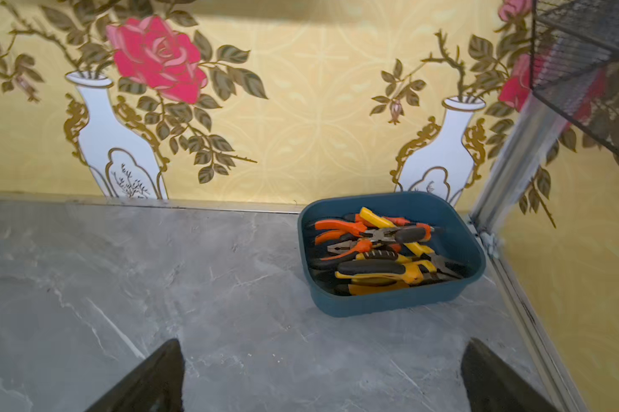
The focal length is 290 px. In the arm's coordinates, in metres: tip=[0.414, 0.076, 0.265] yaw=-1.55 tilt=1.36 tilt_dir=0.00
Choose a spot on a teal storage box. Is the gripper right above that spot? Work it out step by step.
Teal storage box: pixel (422, 207)
Going straight down, the gripper lands: below the image
Offset right in the image: about 0.185 m
Offset up in the image: about 0.310 m
Image right, in the arm's axes = (cos(yaw), sin(yaw)) = (cos(-1.55), sin(-1.55)) = (0.021, -1.000)
Image up, in the arm's axes = (-sin(yaw), cos(yaw)) = (1.000, 0.021)
Move = offset right * image right + offset up * image up = 0.185 * (0.021, -1.000) + 0.310 * (1.000, 0.021) = (0.314, -0.178) m
Target = tip + move = (0.414, 0.076) + (0.314, -0.178) = (0.728, -0.102) m
Length of the move = sqrt(0.314^2 + (-0.178)^2) = 0.361 m
Lined up (within 0.02 m)? 0.361 >= 0.02, so no
